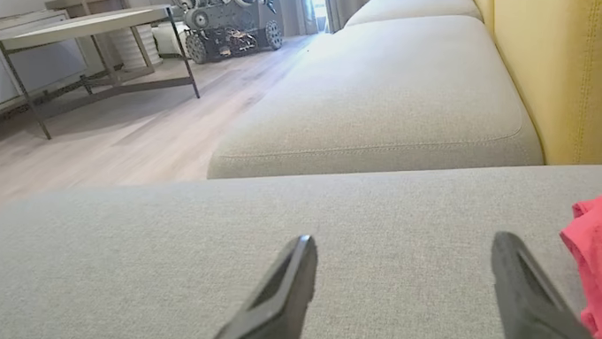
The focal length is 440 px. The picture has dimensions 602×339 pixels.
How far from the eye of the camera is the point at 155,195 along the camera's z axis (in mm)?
577

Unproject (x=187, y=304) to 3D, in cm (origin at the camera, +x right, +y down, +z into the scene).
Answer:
(-8.5, 10.3, 34.9)

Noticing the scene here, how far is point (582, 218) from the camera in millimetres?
251

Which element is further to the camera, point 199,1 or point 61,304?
point 199,1

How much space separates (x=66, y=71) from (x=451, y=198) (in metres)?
2.90

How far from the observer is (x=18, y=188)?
1843 millimetres

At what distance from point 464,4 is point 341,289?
1.82 meters

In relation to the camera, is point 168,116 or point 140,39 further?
point 140,39

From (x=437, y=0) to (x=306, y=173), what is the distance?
157.5 cm

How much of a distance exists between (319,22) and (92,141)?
7.557ft

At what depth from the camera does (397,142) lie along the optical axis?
0.67 metres

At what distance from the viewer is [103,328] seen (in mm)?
350

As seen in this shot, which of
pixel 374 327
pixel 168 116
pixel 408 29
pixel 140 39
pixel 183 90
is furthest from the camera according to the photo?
pixel 140 39

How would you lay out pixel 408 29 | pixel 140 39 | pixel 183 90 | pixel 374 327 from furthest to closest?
pixel 140 39, pixel 183 90, pixel 408 29, pixel 374 327

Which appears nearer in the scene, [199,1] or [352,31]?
[352,31]

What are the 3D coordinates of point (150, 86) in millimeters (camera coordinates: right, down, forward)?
(-799, -446, 2666)

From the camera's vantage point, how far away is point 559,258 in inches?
11.35

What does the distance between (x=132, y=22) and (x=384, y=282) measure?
2.28 m

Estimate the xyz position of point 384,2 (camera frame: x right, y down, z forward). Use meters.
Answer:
(0.409, -0.810, 2.156)

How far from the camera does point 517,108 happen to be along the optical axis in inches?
27.38

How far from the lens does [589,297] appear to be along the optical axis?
0.727 feet

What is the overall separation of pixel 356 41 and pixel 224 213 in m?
0.95

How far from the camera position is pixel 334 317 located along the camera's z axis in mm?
295
